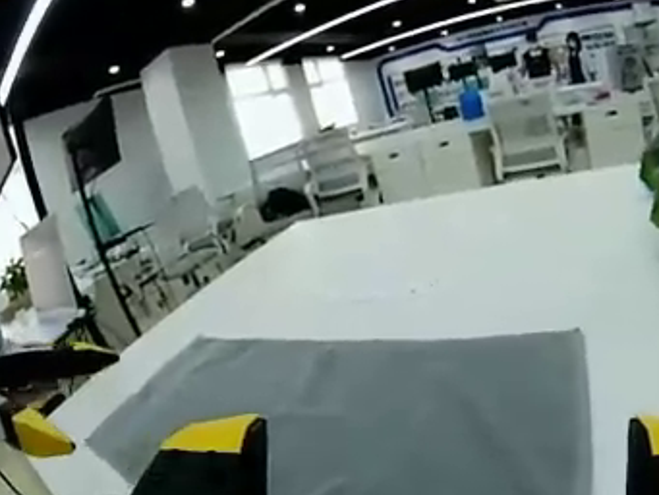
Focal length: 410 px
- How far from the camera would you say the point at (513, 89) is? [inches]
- It's 117.1 in away.
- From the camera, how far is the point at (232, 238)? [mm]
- Looks like 4234 mm.
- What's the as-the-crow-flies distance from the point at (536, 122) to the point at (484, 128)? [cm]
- About 39.9 cm.
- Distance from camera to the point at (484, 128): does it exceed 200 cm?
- Yep
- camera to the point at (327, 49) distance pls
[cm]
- The point at (327, 49) sits about 595.8 cm away.
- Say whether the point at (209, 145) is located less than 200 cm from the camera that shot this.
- Nope
